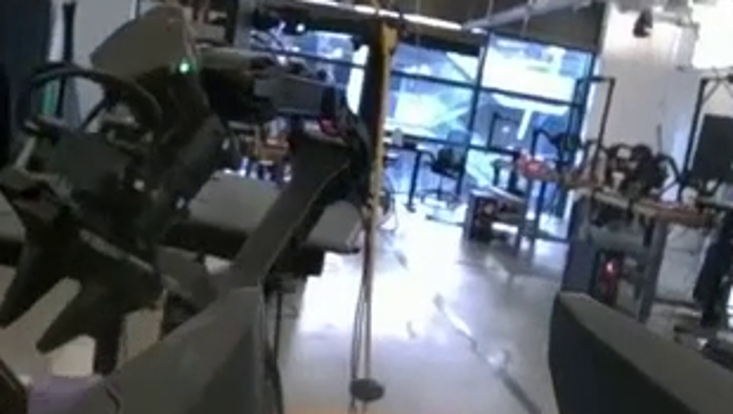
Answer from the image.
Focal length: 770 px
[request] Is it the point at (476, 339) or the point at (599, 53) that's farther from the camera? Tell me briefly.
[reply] The point at (599, 53) is more distant.
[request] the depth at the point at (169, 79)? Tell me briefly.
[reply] The camera is 0.51 m from the point at (169, 79).
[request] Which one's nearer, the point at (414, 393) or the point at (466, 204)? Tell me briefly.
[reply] The point at (414, 393) is closest.
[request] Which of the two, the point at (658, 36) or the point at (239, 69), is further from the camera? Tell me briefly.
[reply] The point at (658, 36) lies farther out.
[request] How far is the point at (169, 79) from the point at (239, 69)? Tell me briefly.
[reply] roughly 0.08 m
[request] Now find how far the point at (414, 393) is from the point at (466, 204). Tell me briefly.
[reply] About 2.52 m apart.
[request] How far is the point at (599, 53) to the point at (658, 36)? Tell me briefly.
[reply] ~0.42 m
